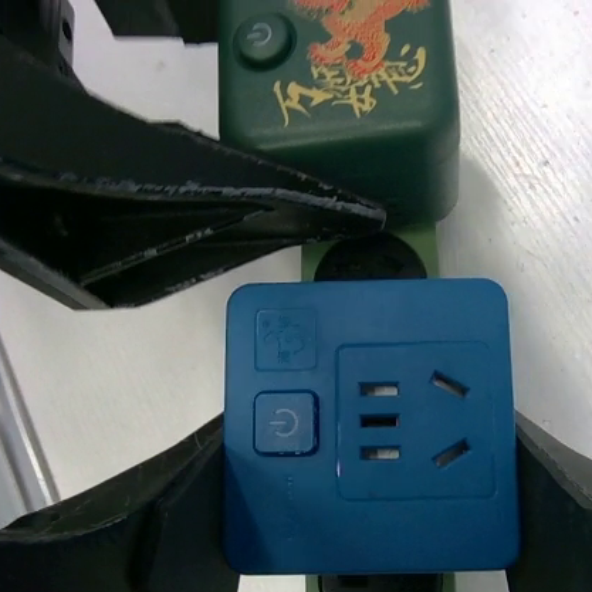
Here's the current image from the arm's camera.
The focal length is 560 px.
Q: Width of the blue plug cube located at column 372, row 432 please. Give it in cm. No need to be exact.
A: 6
